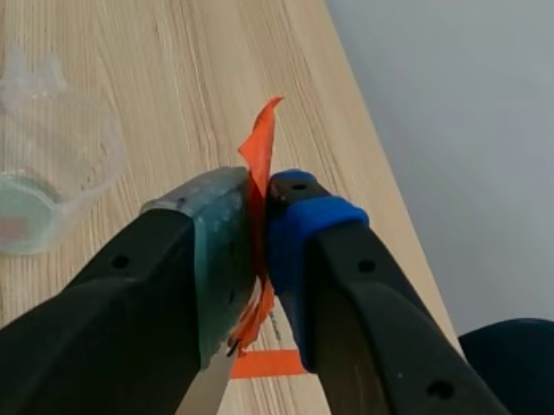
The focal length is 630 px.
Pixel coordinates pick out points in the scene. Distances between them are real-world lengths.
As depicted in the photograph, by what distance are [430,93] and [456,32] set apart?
0.365 ft

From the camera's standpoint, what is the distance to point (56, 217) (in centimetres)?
36.6

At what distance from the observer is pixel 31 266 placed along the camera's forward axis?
1.374ft

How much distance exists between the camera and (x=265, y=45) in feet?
2.29

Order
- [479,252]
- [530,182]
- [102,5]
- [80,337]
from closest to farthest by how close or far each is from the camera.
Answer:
1. [80,337]
2. [102,5]
3. [530,182]
4. [479,252]

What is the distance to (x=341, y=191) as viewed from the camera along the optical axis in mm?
622

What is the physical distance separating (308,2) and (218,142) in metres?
0.32

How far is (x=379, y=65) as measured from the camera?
38.82 inches

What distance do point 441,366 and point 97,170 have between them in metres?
0.37

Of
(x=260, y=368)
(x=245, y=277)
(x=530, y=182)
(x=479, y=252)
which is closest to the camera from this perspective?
(x=245, y=277)

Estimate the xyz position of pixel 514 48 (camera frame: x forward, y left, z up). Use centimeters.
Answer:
(89.5, -35.4, 23.7)

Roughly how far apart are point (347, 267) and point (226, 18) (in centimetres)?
64.1

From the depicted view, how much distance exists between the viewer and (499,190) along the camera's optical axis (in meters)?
1.06

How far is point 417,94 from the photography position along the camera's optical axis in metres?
0.99

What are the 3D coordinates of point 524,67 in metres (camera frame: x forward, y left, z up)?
(0.907, -0.373, 0.211)

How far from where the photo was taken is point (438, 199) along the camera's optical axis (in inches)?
43.91

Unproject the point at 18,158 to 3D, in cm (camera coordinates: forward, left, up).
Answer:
(44.6, 18.0, 3.5)

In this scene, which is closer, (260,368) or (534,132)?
(260,368)

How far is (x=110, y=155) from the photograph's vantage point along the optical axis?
0.40 meters

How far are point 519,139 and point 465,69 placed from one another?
152 mm

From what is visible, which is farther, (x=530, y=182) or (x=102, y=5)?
(x=530, y=182)

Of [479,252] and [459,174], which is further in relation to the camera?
[479,252]

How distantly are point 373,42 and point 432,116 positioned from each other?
0.16 metres
